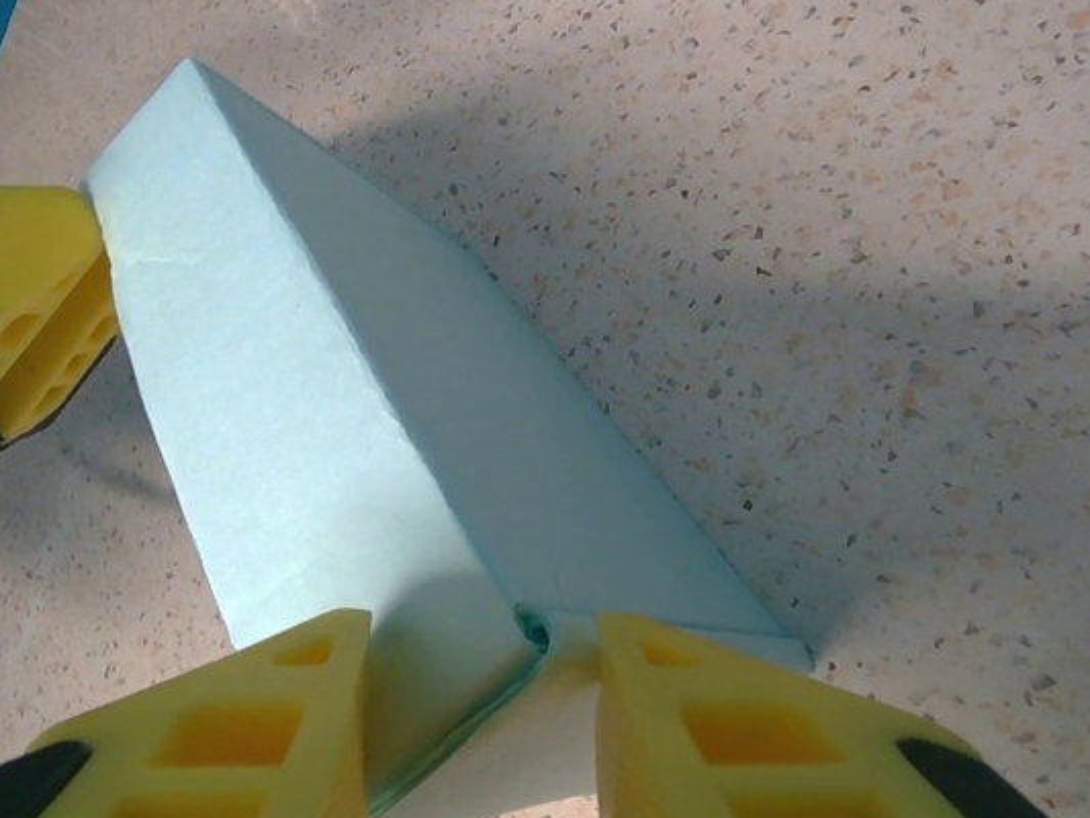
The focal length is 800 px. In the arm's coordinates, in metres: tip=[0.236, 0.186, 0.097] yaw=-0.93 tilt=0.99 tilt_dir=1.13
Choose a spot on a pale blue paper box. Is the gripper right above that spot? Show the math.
Pale blue paper box: pixel (354, 416)
Going straight down, the gripper lands at: (489, 657)
Gap right in the picture ≈ -0.017 m
Gap up in the picture ≈ 0.031 m
Picture right, in the arm's axes = (cos(yaw), sin(yaw)) = (cos(-0.93), sin(-0.93)) = (0.598, -0.802)
Picture up, in the arm's axes = (-sin(yaw), cos(yaw)) = (0.802, 0.598)
Move = gap right · picture right + gap up · picture up = -0.017 · (0.598, -0.802) + 0.031 · (0.802, 0.598) = (0.015, 0.032) m
Target = tip + move = (0.236, 0.186) + (0.015, 0.032) = (0.251, 0.218) m
Distance to move = √(0.015² + 0.032²) = 0.035 m
Lined up (within 0.02 m)? 0.035 ≥ 0.02, so no
